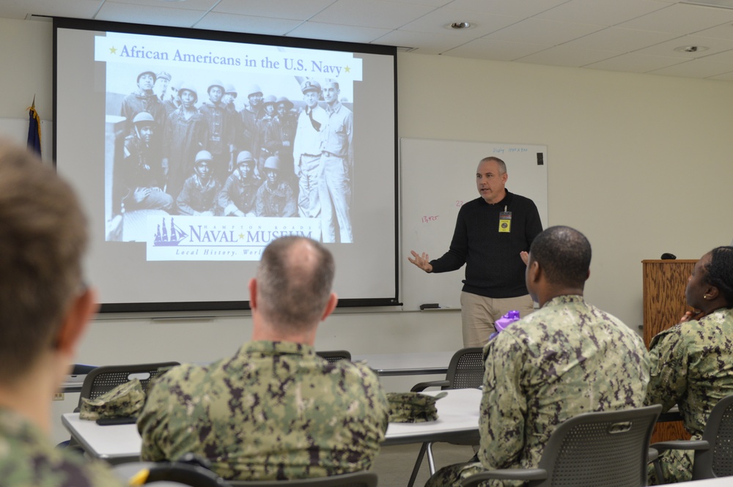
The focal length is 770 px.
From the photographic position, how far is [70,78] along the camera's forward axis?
5227mm

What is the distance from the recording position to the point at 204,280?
559 cm

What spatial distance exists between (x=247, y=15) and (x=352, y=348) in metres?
2.62

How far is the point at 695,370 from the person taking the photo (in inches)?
111

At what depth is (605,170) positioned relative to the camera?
6.98 meters

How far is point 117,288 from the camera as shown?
5.38 m

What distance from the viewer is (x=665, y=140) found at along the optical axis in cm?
724

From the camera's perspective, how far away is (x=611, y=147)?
7.01 meters

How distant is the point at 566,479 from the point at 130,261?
396 centimetres

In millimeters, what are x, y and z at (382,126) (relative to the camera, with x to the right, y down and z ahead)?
(131, -929, 6105)

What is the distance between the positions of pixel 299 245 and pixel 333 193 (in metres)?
4.11

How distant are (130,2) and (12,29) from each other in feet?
3.04

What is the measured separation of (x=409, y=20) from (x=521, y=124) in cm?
173

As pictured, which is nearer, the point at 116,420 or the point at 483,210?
the point at 116,420

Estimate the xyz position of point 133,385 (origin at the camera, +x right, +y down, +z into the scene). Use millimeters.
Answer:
(-796, 485, 2625)

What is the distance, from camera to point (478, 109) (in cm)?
654

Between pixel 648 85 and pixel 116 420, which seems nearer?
pixel 116 420

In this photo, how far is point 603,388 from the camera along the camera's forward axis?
2289 millimetres

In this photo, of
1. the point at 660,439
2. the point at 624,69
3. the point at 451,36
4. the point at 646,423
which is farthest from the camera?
the point at 624,69

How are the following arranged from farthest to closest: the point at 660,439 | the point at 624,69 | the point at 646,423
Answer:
the point at 624,69
the point at 660,439
the point at 646,423

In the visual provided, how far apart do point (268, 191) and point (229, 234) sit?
44 centimetres

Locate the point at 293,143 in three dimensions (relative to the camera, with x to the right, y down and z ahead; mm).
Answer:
(-556, -760, 5875)

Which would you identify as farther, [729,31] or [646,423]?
[729,31]
